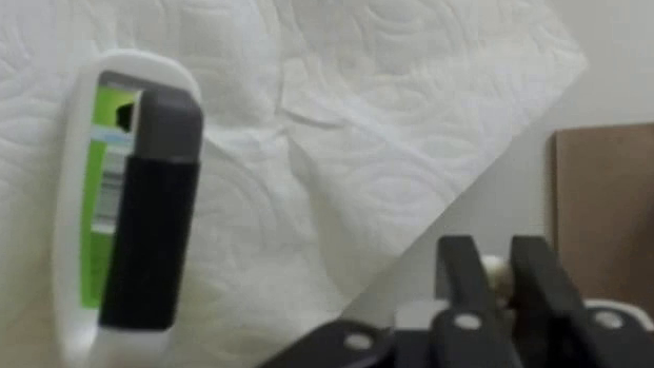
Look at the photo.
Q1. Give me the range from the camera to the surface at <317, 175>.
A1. 27.8 centimetres.

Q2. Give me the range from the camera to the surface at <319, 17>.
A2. 28.9 centimetres.

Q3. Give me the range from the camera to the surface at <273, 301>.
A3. 27.0 centimetres.

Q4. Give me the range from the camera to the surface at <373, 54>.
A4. 29.5 centimetres.

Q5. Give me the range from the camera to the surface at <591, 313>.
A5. 12.7 centimetres.

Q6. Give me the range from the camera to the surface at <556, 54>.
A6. 31.3 centimetres.

